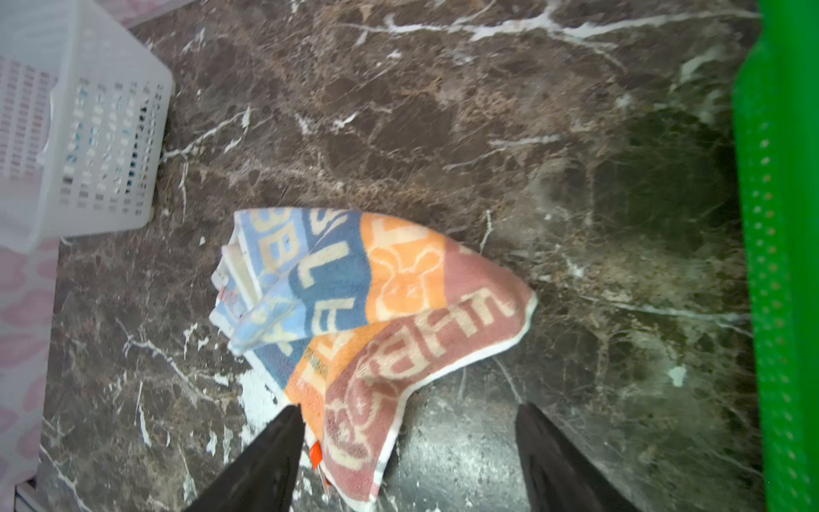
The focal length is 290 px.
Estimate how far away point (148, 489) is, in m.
0.36
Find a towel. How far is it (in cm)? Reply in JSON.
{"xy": [359, 304], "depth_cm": 21.8}
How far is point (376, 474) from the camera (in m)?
0.20
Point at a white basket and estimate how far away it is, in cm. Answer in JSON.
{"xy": [78, 187], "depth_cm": 29.0}
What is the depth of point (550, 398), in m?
0.19
